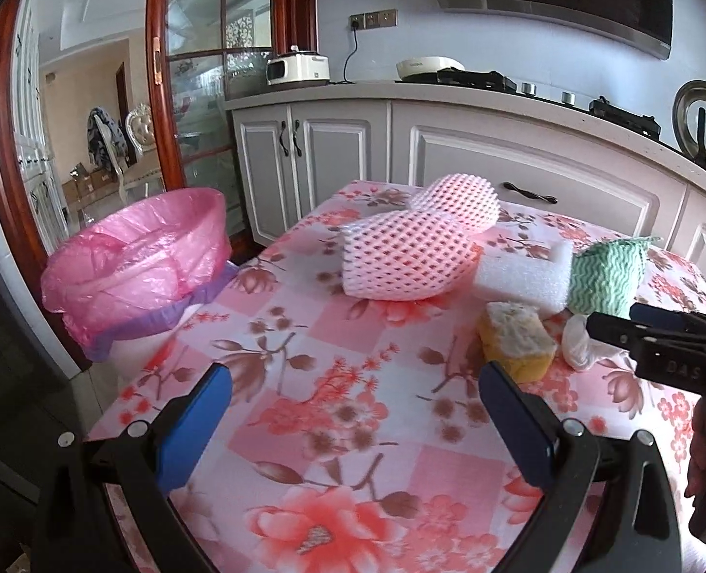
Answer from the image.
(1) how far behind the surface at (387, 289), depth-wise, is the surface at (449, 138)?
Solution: about 36.6 cm
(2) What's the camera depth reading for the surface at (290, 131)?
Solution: about 89.4 cm
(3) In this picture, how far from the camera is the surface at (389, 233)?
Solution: about 24.2 cm
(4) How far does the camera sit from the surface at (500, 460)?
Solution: about 14.7 cm
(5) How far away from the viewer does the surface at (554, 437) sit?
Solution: about 6.1 cm
